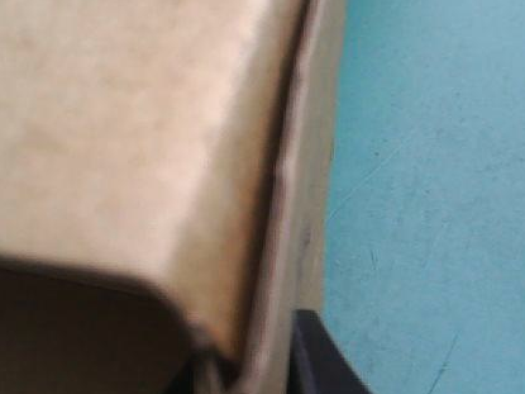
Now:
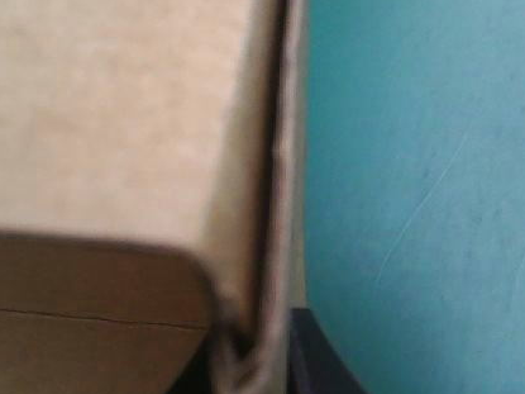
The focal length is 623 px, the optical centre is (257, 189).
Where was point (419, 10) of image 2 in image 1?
[389, 31]
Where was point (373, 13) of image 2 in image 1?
[352, 26]
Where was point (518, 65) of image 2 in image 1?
[461, 85]
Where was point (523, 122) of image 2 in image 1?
[459, 128]
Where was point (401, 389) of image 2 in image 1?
[325, 316]
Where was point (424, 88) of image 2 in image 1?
[384, 89]
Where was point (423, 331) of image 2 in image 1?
[351, 273]
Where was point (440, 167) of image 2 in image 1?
[387, 151]
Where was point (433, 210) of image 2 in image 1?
[375, 182]
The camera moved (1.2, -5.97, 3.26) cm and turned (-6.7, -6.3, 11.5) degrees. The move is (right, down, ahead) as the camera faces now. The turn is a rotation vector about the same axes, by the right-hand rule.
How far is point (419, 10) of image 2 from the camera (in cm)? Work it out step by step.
Same point in image 1: (389, 31)
Lens distortion: small
Corrected for the turn = (389, 31) rotated by (6.7, 6.3, -11.5) degrees = (425, -87)
Parallax in y = -87 - 10 = -97 px
Pixels from centre = -87 - 189 = -276 px
Depth = (focal length * move down - pixels from centre * move ahead) / parallax = (623 * (-5.97) - (-276) * 3.26) / (-97) = (-3719.31 - (-899.76)) / (-97) = -2819.55 / (-97) = 29.1 cm
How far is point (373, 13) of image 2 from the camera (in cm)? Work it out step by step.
Same point in image 1: (352, 26)
Lens distortion: small
Corrected for the turn = (352, 26) rotated by (6.7, 6.3, -11.5) degrees = (384, -83)
Parallax in y = -83 - 13 = -96 px
Pixels from centre = -83 - 189 = -272 px
Depth = (focal length * move down - pixels from centre * move ahead) / parallax = (623 * (-5.97) - (-272) * 3.26) / (-96) = (-3719.31 - (-886.72)) / (-96) = -2832.59 / (-96) = 29.5 cm
